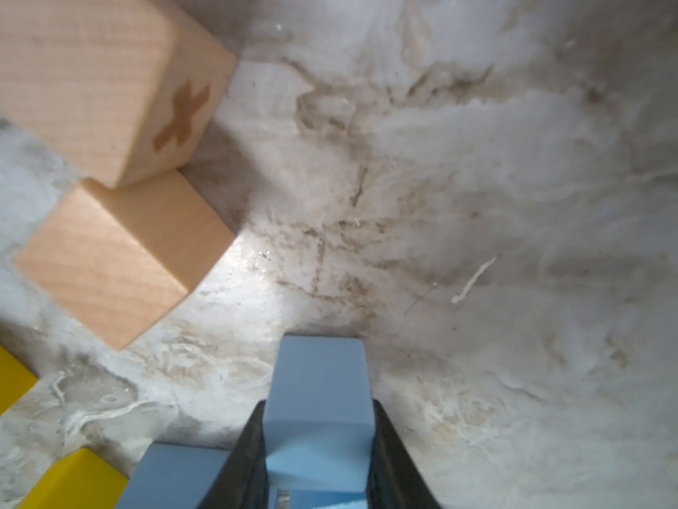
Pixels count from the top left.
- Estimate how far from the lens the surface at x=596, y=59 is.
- Around 6.9 cm
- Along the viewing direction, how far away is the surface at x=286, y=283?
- Around 9.3 cm
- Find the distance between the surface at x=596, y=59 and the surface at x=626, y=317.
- Around 7.4 cm
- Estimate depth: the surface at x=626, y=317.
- Around 9.8 cm
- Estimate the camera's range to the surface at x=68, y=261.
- Around 5.6 cm
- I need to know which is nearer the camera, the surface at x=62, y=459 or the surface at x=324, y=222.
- The surface at x=324, y=222
